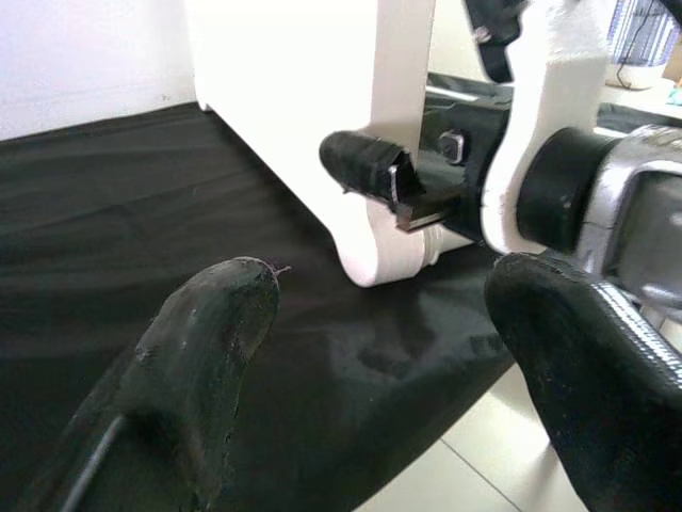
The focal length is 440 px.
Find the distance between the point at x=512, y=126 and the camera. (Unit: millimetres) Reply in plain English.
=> Seen from the camera, the point at x=512, y=126 lies at a depth of 145mm.
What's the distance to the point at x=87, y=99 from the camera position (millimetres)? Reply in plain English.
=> The point at x=87, y=99 has a depth from the camera of 577mm.
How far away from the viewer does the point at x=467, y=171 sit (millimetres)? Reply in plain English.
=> The camera is separated from the point at x=467, y=171 by 160mm.
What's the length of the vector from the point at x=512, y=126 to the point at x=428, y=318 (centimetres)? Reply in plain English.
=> A string stretched from the point at x=512, y=126 to the point at x=428, y=318 would measure 15.8cm.
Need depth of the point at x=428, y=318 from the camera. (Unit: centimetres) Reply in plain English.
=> The estimated depth of the point at x=428, y=318 from the camera is 27.9cm.
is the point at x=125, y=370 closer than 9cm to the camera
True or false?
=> True
